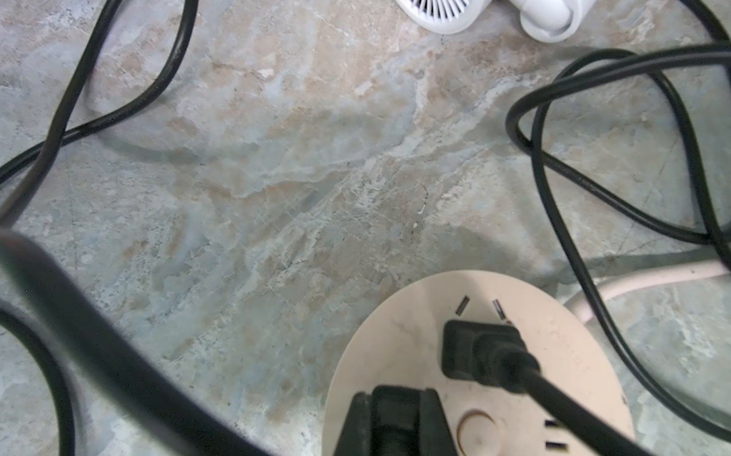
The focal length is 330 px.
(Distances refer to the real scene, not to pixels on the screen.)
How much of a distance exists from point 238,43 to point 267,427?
179mm

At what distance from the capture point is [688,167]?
146 millimetres

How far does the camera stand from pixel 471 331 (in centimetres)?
10.5

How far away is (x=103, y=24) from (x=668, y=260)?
1.021 feet

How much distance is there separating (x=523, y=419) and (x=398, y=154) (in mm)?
116

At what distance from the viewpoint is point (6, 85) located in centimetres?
19.1

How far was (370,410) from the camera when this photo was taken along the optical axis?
8.3 centimetres

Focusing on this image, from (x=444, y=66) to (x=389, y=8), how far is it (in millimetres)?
46

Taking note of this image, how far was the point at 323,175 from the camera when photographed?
0.535 ft

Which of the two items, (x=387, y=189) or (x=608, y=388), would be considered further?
(x=387, y=189)

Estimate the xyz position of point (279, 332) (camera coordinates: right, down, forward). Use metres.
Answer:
(-0.037, 0.043, 0.151)

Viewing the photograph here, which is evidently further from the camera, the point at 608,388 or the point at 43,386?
the point at 43,386

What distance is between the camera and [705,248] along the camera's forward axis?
0.138 meters

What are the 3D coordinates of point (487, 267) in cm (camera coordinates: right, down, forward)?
(5.7, 1.7, 14.6)

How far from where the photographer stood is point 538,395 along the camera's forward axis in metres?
0.070

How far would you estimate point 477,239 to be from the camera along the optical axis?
0.490ft

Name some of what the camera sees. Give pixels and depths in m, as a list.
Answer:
- round peach socket hub (585,375): 0.109 m

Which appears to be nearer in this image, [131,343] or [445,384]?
[445,384]
